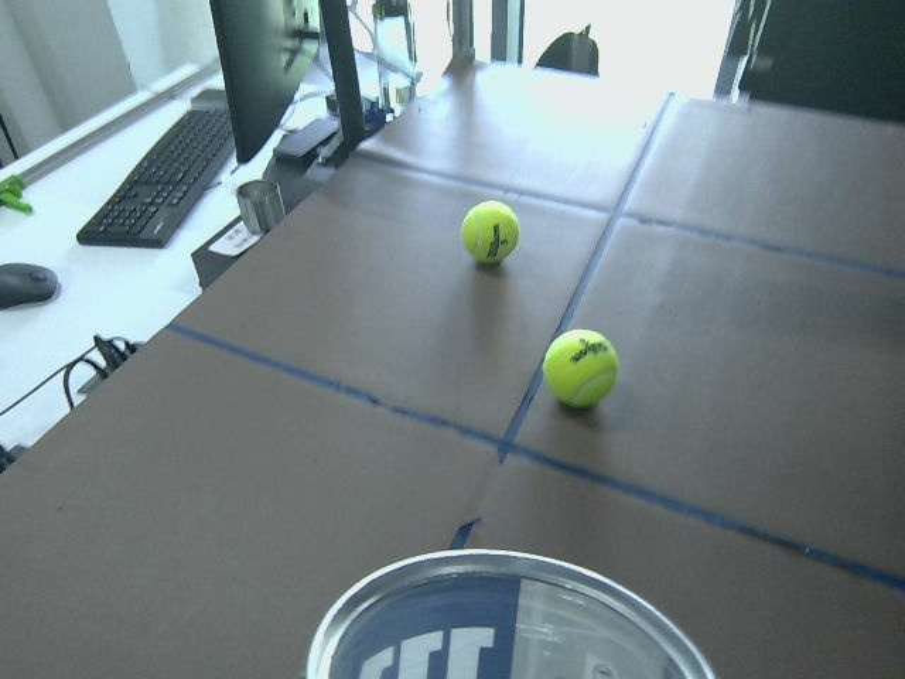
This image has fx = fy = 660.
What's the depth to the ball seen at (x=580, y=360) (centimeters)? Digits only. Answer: 58.3
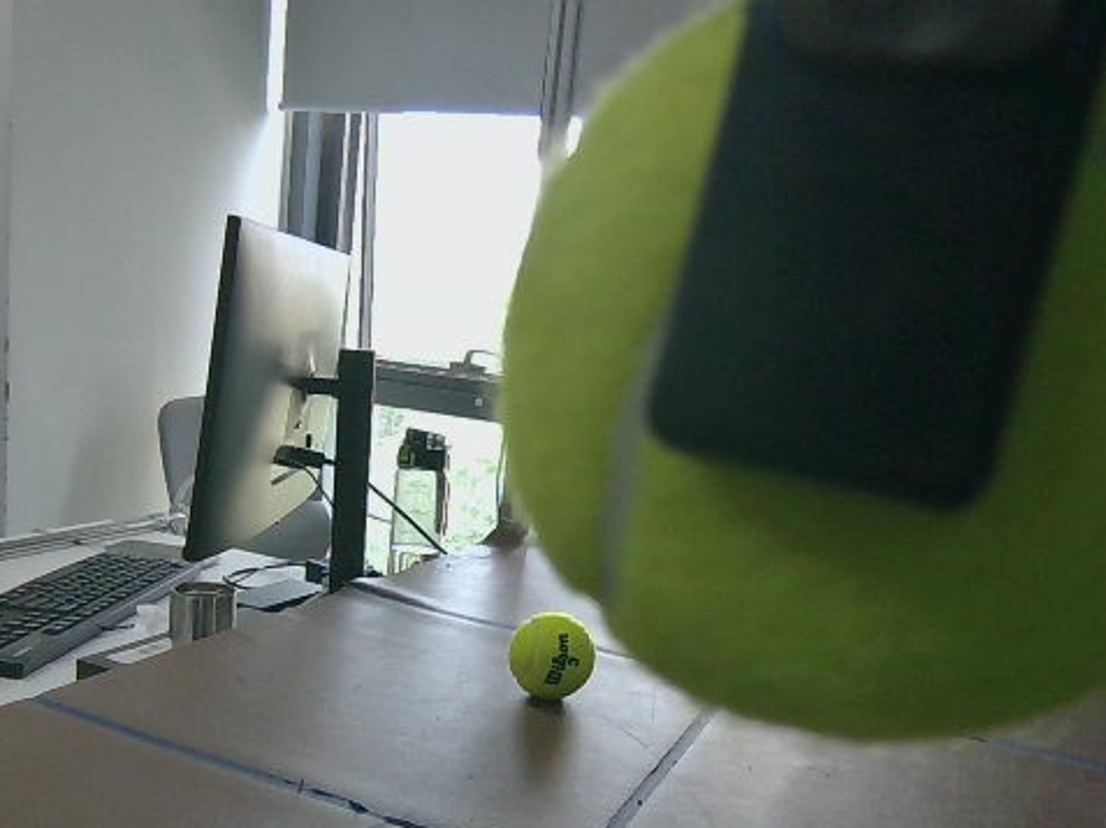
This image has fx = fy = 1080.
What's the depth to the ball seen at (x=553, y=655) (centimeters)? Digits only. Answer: 82.0
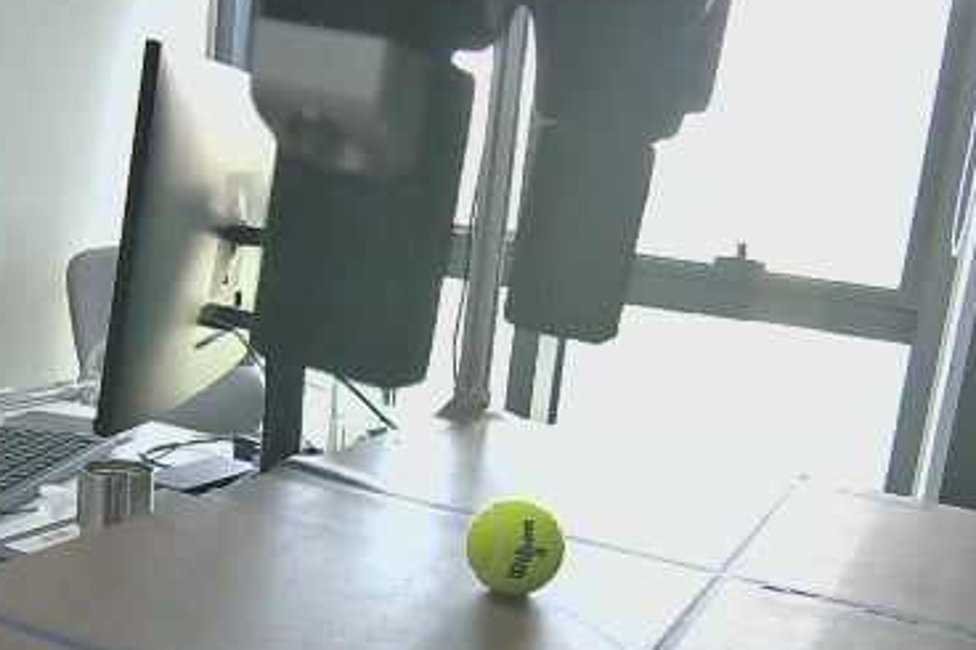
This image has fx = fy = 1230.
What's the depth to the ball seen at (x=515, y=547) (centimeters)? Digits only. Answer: 81.9
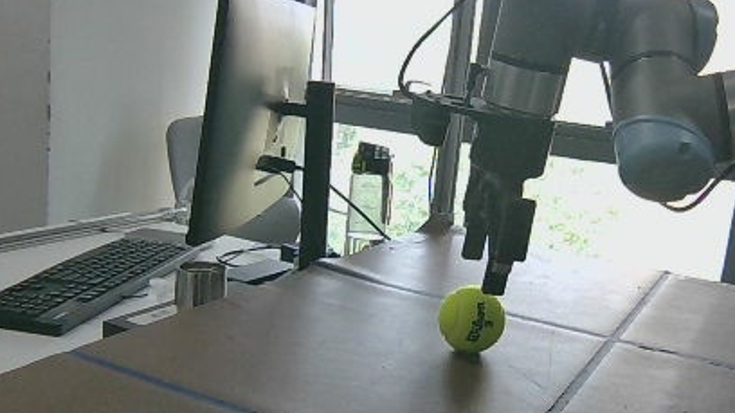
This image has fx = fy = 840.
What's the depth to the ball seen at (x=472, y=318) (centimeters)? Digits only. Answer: 82.0
